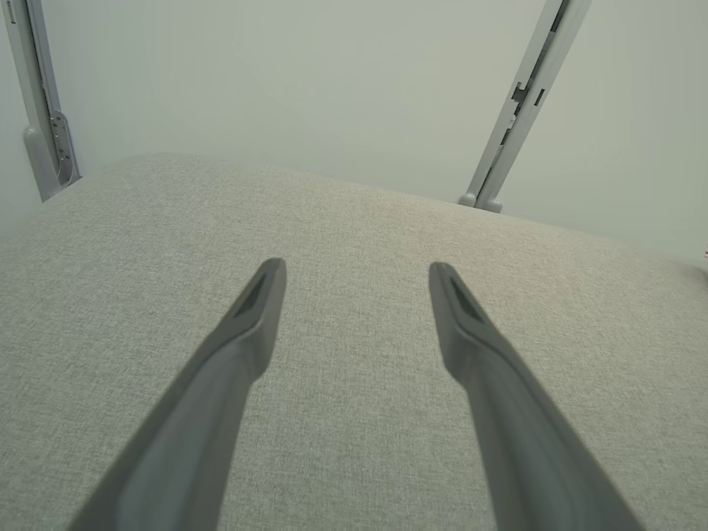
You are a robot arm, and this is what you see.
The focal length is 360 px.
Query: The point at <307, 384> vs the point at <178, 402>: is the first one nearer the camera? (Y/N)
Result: N
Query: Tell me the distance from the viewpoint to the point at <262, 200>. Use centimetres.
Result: Approx. 39.4 centimeters
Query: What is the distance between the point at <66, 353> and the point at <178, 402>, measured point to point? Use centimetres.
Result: Approx. 21.5 centimeters
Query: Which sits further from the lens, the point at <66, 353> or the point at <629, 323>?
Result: The point at <629, 323>
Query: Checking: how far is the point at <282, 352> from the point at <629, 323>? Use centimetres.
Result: Approx. 33.1 centimeters
